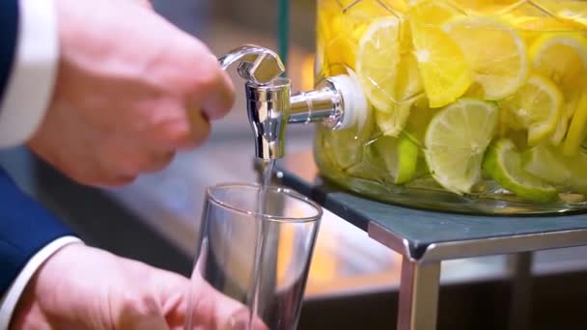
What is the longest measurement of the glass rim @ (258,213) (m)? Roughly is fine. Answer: approx. 0.07 m
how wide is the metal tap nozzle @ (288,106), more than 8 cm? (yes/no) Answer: no
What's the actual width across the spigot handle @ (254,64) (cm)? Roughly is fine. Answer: approx. 2 cm
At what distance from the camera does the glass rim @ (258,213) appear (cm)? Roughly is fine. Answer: approx. 69 cm
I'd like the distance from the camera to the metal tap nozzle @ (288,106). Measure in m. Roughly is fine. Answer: approx. 0.71 m
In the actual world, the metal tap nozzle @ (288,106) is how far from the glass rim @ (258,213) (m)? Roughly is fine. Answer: approx. 0.06 m
